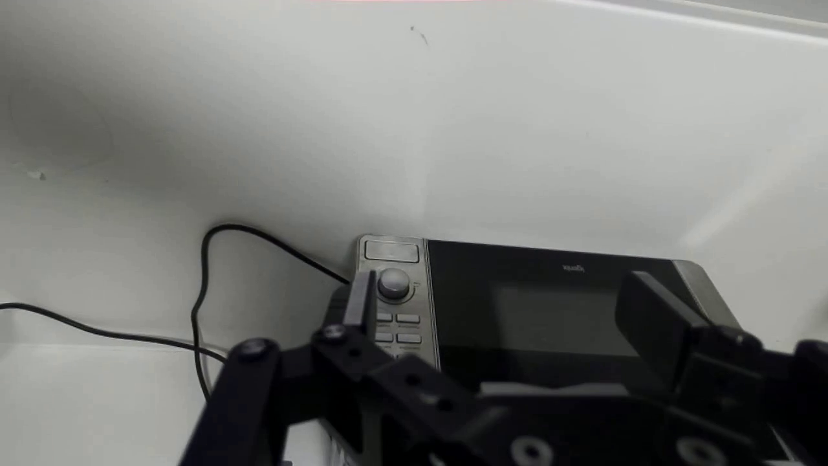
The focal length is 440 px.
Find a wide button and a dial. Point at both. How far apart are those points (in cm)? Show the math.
Wide button: pixel (392, 251), depth ≈ 49.1 cm
Dial: pixel (393, 283), depth ≈ 44.6 cm
Gap in the image plane ≈ 3.0 cm
Depth gap = 49.1 - 44.6 = 4.5 cm
Distance = √(gap in the image plane² + depth gap²) = √(3.0² + 4.5²) = 5.4 cm
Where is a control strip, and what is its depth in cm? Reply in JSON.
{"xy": [424, 298], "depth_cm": 45.3}
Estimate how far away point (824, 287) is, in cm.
65.1
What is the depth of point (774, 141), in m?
0.453
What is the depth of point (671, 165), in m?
0.468
